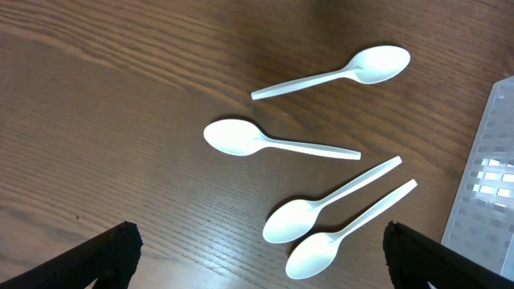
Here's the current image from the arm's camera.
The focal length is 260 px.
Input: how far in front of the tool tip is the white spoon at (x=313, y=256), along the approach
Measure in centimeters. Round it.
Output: Roughly 13 cm
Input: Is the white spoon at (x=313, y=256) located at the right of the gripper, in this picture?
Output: Yes
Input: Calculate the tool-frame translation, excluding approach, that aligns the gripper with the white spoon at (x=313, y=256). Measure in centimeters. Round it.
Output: 6 cm to the right, 16 cm down
